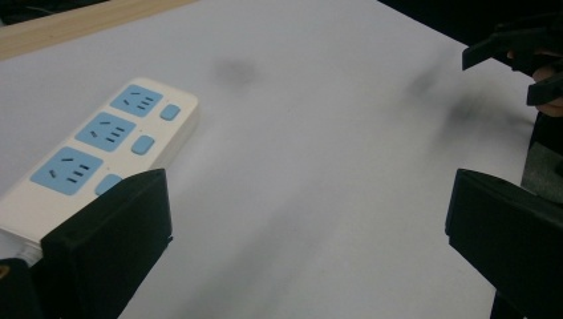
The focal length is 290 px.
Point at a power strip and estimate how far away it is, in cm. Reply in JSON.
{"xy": [100, 150], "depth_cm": 22.3}
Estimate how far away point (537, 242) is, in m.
0.062
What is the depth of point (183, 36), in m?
0.378
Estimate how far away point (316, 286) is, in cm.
22.7
